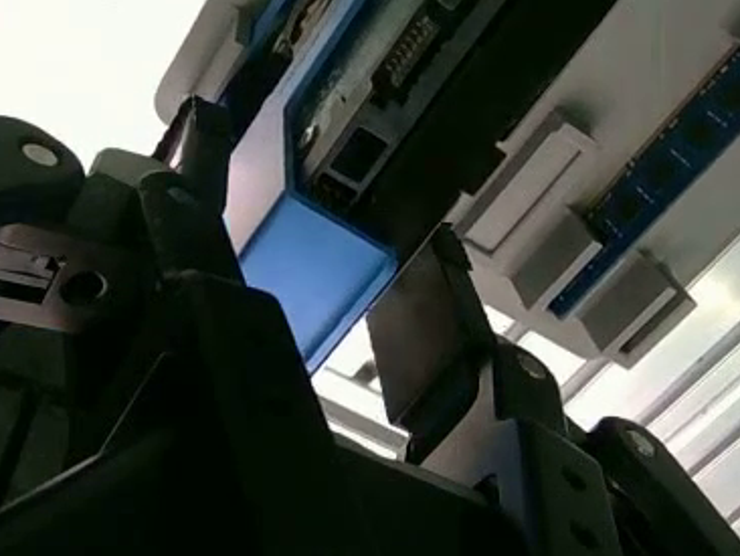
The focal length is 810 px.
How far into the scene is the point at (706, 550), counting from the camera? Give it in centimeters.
Around 10.5 centimeters.
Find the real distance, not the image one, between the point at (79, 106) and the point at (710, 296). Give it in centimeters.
Estimated: 25.6 centimeters.
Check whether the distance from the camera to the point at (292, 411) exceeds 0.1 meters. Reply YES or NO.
NO.
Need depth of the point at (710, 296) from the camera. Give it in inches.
Depth: 13.5 inches.
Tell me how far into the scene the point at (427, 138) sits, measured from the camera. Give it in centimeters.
It's roughly 12.2 centimeters from the lens.
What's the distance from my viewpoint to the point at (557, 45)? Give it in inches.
About 4.6 inches.
